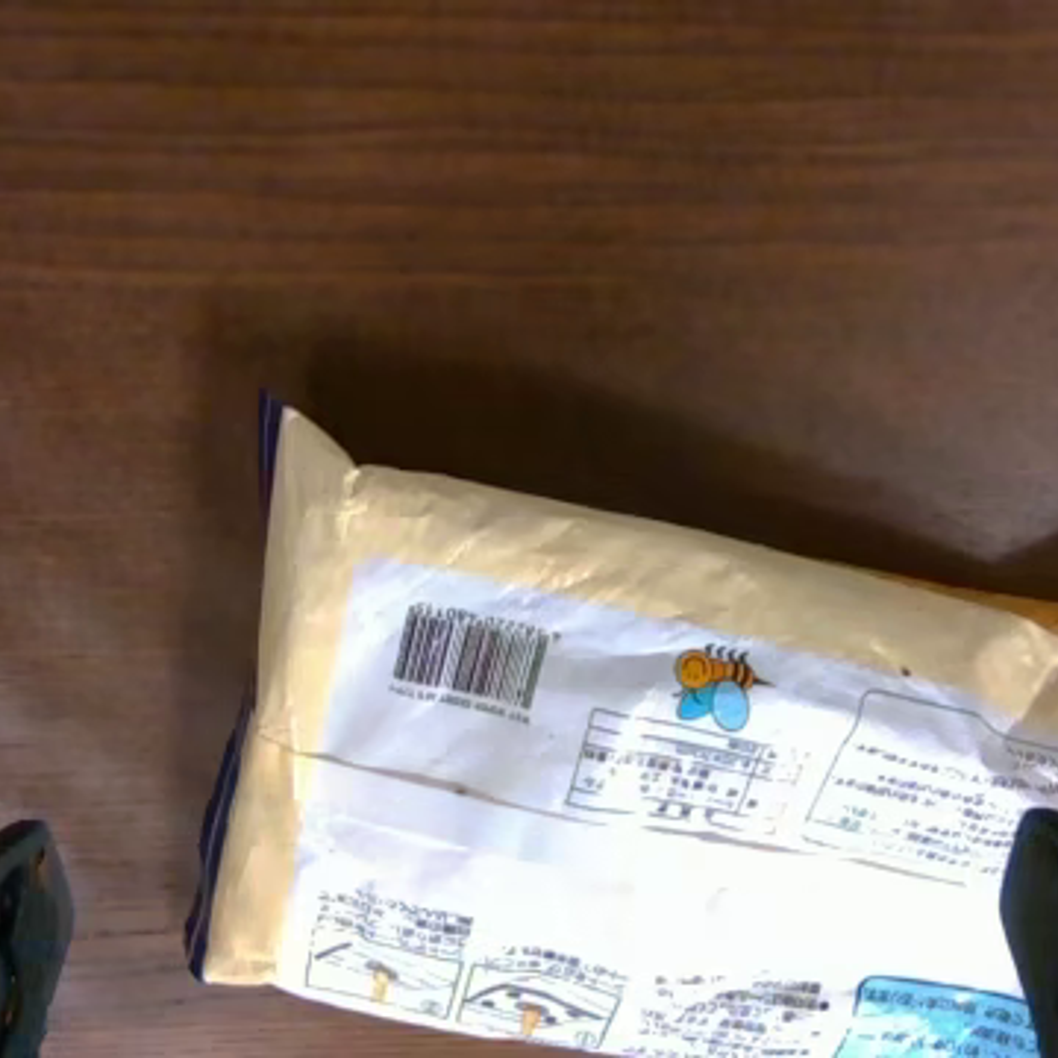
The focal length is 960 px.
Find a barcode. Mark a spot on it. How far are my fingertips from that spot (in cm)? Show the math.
Where the fingertips would meet: at (535, 869), depth ≈ 9.5 cm
Barcode: at (465, 650), depth ≈ 16.5 cm
Forward = object depth - fingertip depth = 16.5 - 9.5 = 7.0 cm
Right of the fingertips ≈ -1.3 cm
Down from the fingertips ≈ -1.3 cm
Straight-line distance = √(forward² + right² + down²) = √(7.0² + (-1.3)² + (-1.3)²) = 7.2 cm
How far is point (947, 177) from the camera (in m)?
0.177
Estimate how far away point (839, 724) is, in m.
0.172
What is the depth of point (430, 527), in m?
0.159
